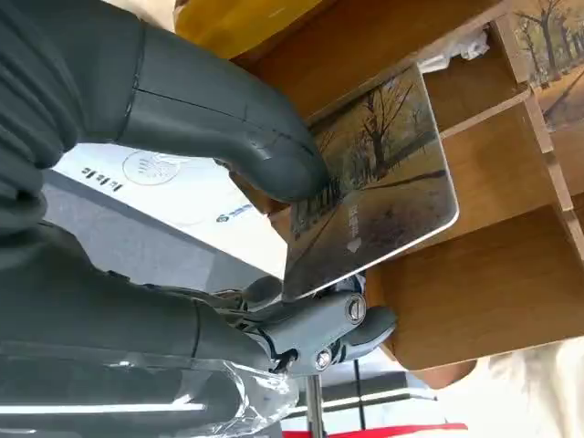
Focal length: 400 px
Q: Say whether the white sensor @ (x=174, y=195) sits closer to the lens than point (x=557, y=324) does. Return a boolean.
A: false
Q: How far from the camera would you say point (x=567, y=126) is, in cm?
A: about 15.7 cm
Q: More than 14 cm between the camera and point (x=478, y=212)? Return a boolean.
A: true
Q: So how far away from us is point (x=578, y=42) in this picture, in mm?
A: about 136 mm
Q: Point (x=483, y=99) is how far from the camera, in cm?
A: about 11.5 cm
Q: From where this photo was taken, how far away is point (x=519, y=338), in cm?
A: about 16.9 cm
